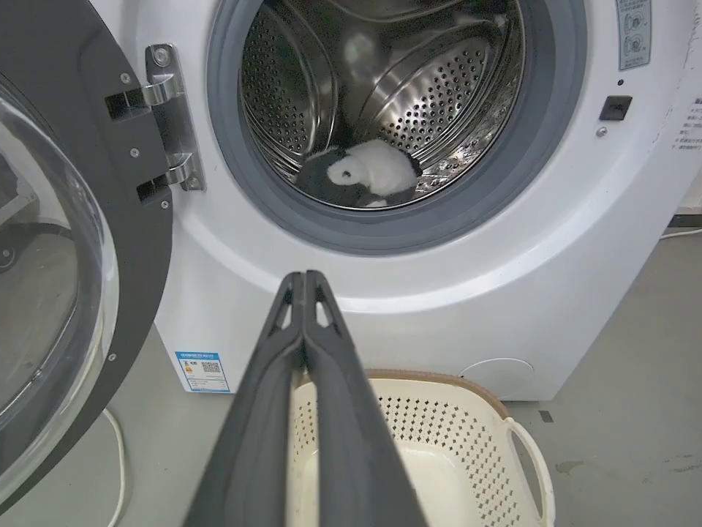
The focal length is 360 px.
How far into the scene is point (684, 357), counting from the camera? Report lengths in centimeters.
I'd say 79.5 centimeters.
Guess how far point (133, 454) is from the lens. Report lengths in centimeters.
Approximately 56.0 centimeters.
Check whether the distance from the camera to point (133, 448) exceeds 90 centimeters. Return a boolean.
false
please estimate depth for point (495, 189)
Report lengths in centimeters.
Its depth is about 44.2 centimeters.
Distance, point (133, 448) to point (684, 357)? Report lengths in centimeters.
My estimate is 109.9 centimeters.
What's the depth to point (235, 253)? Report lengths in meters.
0.479 meters or so.
